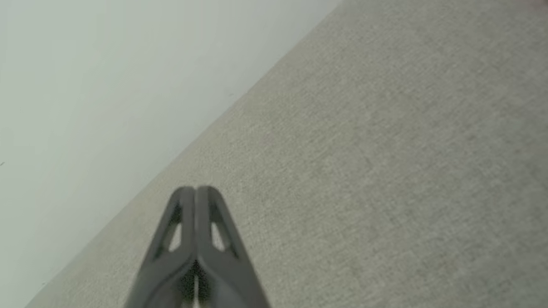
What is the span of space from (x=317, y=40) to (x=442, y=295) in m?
0.28

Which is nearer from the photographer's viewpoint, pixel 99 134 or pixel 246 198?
pixel 246 198

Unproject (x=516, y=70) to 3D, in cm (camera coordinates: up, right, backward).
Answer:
(4.0, 11.3, -21.7)

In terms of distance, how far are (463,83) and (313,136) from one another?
0.10 m

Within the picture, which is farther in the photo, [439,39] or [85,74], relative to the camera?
[85,74]

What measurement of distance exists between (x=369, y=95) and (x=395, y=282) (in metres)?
0.13

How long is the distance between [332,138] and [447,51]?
7.9 cm

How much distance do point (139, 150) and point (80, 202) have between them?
0.584ft

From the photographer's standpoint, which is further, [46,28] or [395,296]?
[46,28]

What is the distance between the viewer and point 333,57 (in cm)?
34.5

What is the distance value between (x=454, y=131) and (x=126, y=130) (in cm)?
56.6

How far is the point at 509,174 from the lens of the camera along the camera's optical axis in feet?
0.62

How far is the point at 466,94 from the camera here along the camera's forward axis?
227mm

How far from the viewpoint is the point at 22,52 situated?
1.887 feet

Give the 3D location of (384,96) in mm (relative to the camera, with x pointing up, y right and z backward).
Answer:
(35, 66, -268)

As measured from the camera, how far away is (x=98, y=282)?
16.11 inches

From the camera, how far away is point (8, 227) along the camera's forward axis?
0.75 m

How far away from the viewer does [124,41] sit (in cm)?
59.3

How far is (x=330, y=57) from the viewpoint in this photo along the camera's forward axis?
350mm

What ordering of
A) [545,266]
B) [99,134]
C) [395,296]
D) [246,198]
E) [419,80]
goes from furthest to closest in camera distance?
[99,134] > [246,198] > [419,80] > [395,296] > [545,266]

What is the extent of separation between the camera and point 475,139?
0.21m

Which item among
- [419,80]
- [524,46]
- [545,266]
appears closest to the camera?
[545,266]

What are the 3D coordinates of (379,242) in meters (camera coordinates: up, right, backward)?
(-0.042, 0.049, -0.206)
